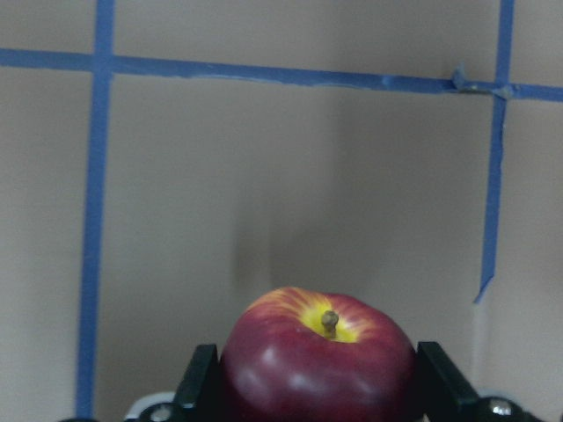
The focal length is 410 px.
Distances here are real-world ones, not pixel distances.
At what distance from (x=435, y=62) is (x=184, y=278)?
0.202 meters

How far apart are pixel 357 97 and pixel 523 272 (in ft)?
0.521

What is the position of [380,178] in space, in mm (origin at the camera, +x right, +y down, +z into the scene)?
(59, -21, 251)

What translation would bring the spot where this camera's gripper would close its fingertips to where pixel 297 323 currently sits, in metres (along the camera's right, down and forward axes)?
(-0.007, -0.018, -0.014)

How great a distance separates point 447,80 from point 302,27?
9.6 cm

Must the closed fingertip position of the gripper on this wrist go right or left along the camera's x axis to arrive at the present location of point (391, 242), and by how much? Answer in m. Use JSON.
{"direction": "right", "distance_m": 0.055}

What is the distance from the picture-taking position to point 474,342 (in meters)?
0.265

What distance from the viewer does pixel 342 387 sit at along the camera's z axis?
0.126 meters

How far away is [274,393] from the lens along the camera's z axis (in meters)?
0.128

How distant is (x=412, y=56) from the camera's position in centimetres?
25.2

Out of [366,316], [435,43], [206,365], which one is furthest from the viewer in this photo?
[435,43]

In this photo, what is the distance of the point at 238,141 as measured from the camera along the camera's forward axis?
23.8 centimetres

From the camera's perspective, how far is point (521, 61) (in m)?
0.263

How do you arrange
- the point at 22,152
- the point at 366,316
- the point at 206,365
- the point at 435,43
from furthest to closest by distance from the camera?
the point at 435,43 → the point at 22,152 → the point at 366,316 → the point at 206,365

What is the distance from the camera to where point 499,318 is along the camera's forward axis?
267 millimetres

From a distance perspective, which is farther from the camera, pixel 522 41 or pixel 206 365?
pixel 522 41

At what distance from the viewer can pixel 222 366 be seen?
0.473 feet

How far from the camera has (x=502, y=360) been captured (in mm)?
268

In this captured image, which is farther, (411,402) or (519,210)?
(519,210)

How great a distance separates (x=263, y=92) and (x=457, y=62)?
125mm

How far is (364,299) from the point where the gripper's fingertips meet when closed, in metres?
0.100

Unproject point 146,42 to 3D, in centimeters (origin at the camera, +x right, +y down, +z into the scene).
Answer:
(-7.7, -9.6, 22.9)

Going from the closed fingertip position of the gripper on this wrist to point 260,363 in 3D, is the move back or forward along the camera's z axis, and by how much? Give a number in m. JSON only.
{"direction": "back", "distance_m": 0.027}

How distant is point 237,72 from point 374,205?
0.113 metres

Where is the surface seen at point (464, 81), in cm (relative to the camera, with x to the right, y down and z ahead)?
(11.4, -8.3, 25.7)

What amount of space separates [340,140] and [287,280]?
9.0 cm

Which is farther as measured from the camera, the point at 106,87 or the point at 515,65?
the point at 515,65
